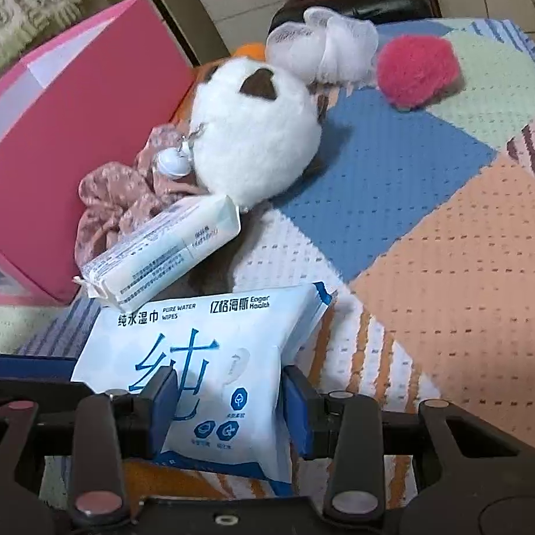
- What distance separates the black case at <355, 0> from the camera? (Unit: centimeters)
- 70.2cm.
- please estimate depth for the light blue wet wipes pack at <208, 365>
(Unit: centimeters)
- Its depth is about 15.0cm.
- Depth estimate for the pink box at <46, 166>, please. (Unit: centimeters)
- Somewhere near 26.4cm.
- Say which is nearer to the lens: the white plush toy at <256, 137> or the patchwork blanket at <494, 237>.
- The nearer one is the patchwork blanket.
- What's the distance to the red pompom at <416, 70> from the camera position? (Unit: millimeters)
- It's roughly 228mm from the lens.
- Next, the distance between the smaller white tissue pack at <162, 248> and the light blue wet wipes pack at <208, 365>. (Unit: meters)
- The distance is about 0.073m.
